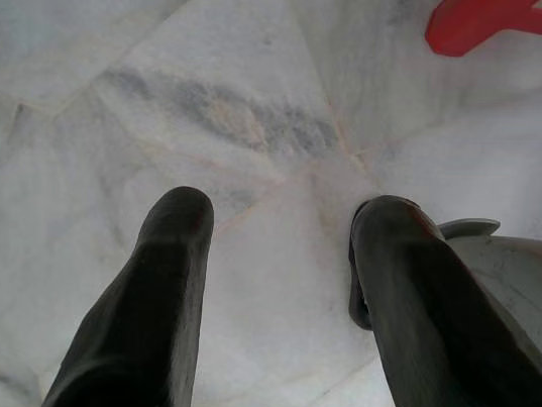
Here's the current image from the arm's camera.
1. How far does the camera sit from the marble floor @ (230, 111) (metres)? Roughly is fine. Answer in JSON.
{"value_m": 0.65}
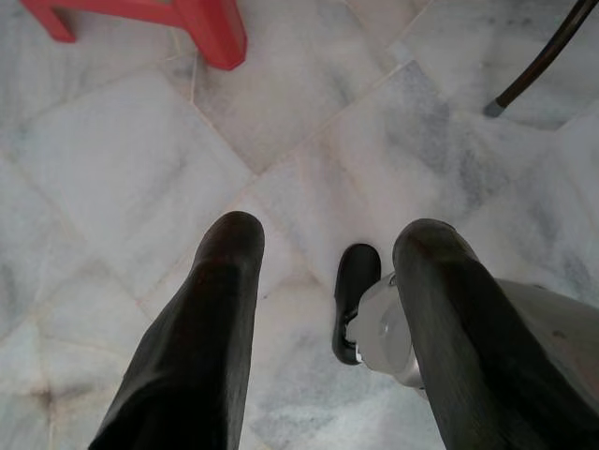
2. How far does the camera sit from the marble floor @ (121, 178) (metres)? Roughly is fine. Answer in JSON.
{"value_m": 0.66}
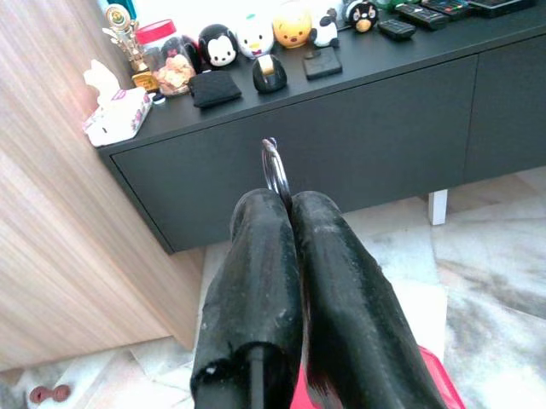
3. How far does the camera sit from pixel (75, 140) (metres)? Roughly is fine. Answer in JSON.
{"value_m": 0.70}
